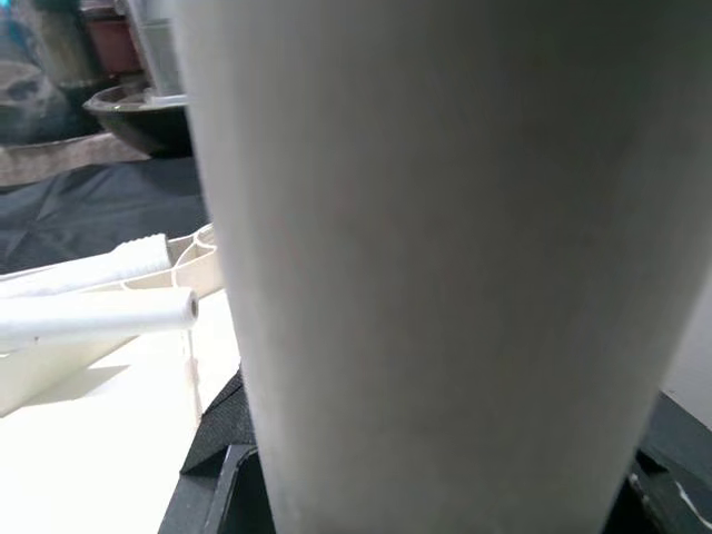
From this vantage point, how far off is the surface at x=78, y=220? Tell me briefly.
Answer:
Maybe 17.9 in.
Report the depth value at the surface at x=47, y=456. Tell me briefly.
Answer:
The surface at x=47, y=456 sits about 8.5 in away.
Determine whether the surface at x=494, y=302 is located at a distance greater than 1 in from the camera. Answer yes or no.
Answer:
Yes.
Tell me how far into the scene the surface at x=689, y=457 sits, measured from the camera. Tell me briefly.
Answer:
Looks like 2.4 in.
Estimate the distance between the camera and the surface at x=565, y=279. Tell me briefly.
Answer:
Approximately 1.8 in.
